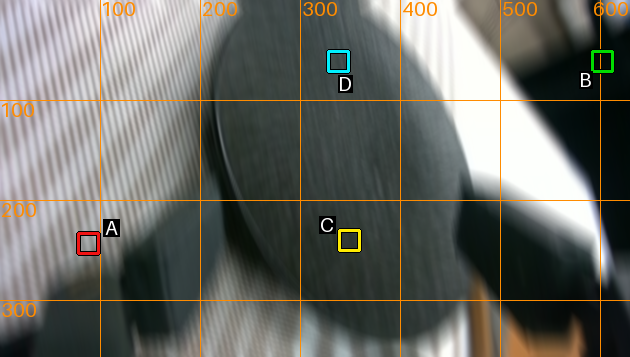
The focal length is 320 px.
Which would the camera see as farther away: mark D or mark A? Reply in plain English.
Farther: mark D
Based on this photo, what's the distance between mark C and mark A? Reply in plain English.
It comes to 4.2 inches.
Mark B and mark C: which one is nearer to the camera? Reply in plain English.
The nearer one is mark C.
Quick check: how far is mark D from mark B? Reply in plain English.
Looks like 61.3 inches.
